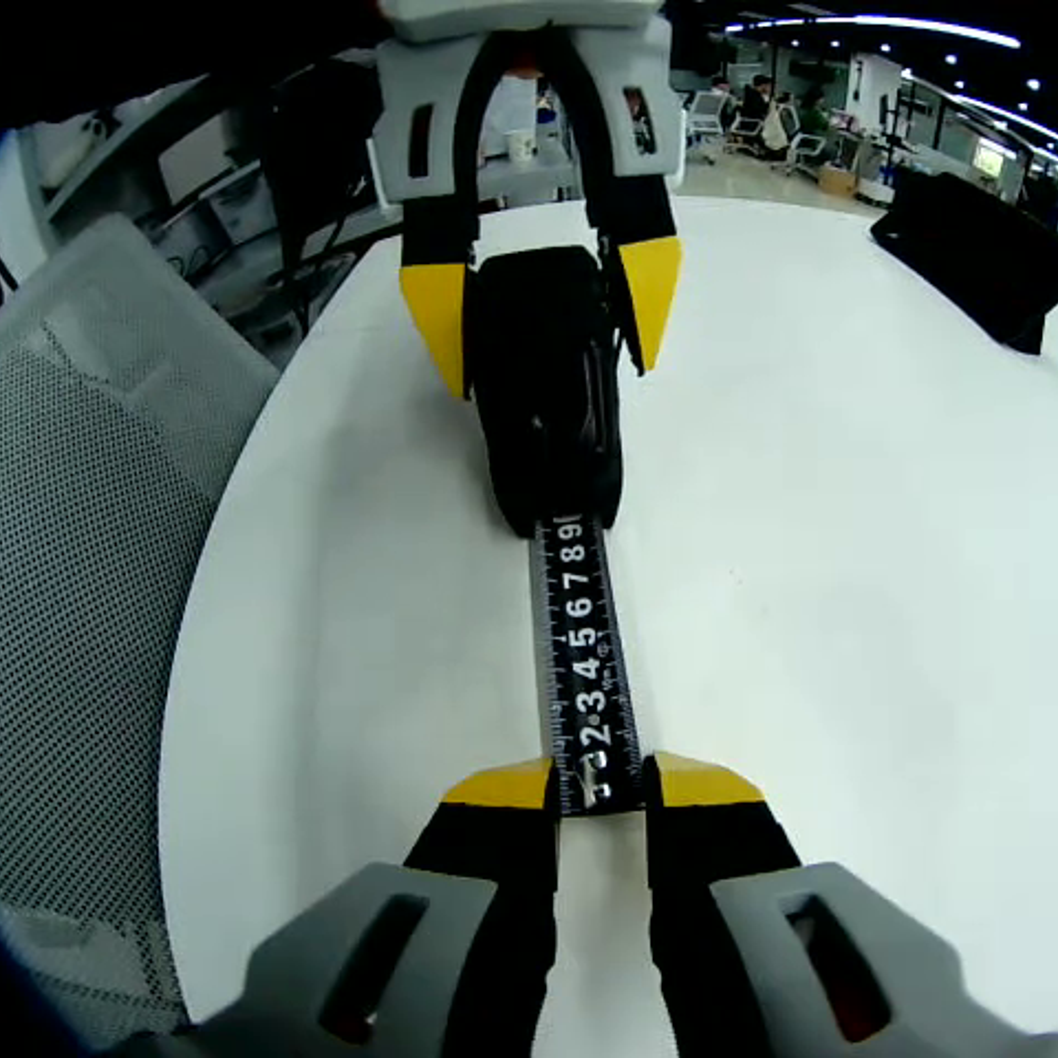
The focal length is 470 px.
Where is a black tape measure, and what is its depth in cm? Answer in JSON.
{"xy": [594, 732], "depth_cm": 11.8}
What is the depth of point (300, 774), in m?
0.122
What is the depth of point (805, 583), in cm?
15.4
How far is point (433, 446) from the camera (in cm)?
20.2
